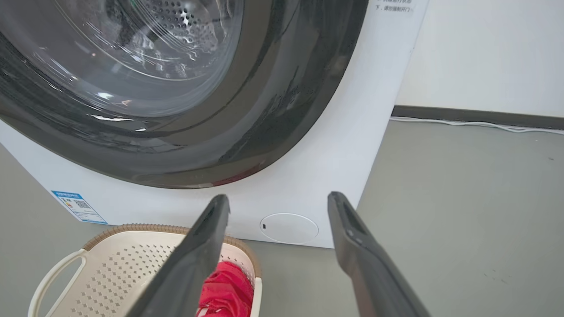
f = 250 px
So how far away from us is the spot at pixel (298, 156) in this picture?
Answer: ~31.3 centimetres.
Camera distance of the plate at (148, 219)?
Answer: Can't see any plate.
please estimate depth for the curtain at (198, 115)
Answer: Not in frame.
Find the depth of the spot at pixel (529, 227).
Answer: ~52.9 centimetres.
Give me the depth of the basket at (119, 279).
Answer: ~42.2 centimetres.
